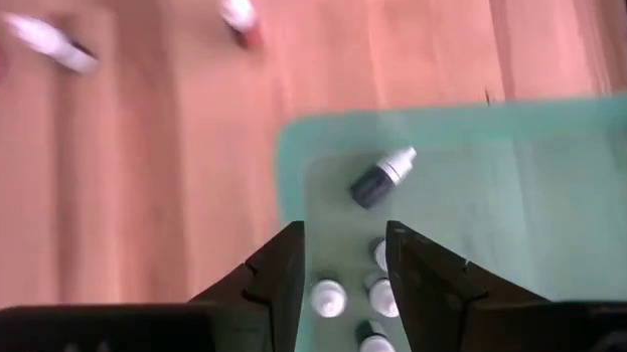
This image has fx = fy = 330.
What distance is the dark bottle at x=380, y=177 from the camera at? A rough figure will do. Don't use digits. Twenty centimetres
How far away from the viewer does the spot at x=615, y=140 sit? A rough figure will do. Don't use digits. Twenty-two centimetres
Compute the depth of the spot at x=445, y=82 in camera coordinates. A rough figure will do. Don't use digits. Twenty-two centimetres
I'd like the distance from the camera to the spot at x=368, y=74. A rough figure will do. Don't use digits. Twenty-two centimetres
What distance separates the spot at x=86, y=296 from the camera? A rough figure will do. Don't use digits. Twenty-one centimetres
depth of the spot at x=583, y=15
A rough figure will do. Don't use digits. Twenty-three centimetres
